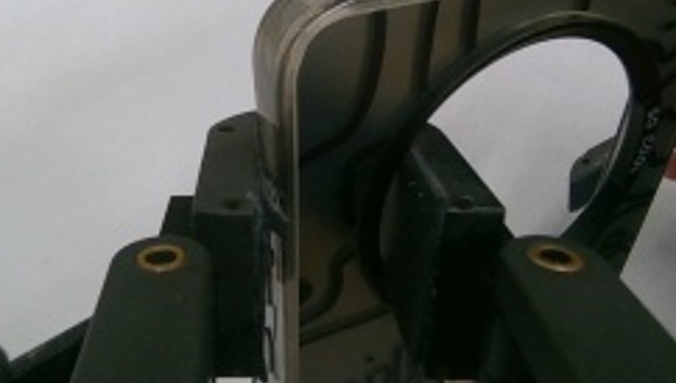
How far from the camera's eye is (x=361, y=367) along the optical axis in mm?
103

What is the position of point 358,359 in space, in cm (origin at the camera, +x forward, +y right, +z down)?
(10.2, 0.3, 2.7)

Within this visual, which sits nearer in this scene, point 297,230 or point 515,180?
point 297,230

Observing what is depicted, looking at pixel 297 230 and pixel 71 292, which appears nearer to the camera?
pixel 297 230

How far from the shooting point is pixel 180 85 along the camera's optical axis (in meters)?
0.292

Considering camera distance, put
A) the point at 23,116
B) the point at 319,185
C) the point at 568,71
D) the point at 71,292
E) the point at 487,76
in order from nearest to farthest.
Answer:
the point at 319,185
the point at 71,292
the point at 23,116
the point at 487,76
the point at 568,71

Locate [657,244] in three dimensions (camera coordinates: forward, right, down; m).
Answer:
(0.363, 0.175, 0.029)

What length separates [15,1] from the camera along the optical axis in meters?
0.278

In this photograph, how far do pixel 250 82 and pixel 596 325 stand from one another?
0.264 meters

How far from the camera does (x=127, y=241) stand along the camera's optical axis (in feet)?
0.798

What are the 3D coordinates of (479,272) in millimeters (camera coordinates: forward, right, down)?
(81, 18, 10)

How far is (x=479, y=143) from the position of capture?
351mm

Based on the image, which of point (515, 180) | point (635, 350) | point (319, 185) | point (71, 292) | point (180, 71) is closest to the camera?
point (635, 350)

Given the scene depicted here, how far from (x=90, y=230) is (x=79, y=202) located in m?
0.014

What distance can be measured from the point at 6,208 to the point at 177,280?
0.199 metres

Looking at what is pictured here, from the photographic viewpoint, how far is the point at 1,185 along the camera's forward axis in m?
0.233

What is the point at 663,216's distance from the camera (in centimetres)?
37.6

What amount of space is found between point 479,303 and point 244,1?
0.293m

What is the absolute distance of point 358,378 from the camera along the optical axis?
0.104 metres

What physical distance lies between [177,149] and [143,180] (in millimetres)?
23

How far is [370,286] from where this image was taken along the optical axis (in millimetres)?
97

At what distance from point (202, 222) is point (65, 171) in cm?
19.7

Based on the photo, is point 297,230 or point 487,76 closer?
point 297,230
